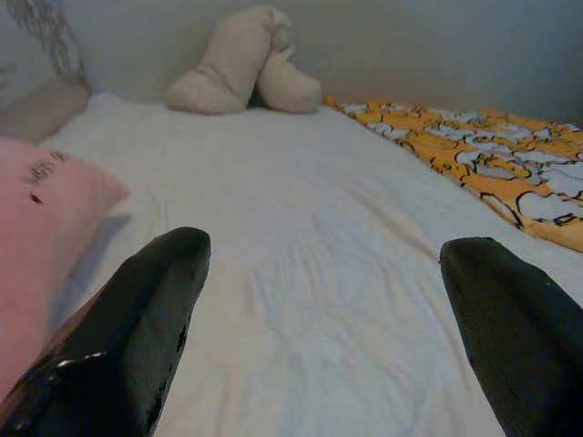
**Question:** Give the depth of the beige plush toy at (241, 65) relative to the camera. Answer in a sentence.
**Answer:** Measured from the camera, the beige plush toy at (241, 65) is 1.074 meters away.

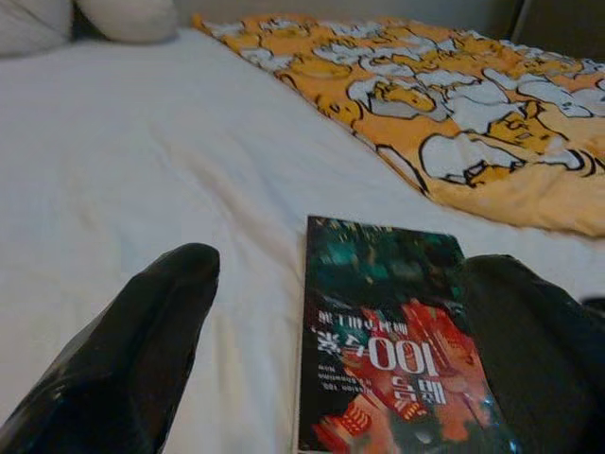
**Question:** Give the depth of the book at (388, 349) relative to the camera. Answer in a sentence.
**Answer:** Measured from the camera, the book at (388, 349) is 0.259 meters away.

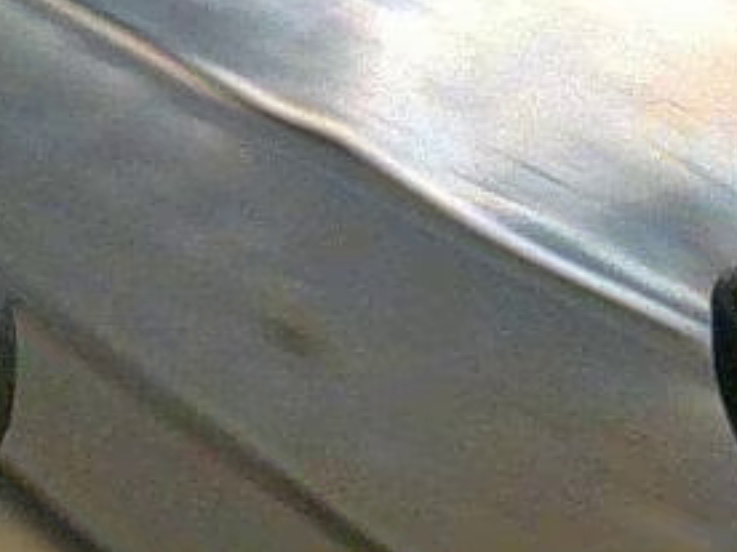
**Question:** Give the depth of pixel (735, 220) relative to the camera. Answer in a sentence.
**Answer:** Measured from the camera, pixel (735, 220) is 0.414 meters away.

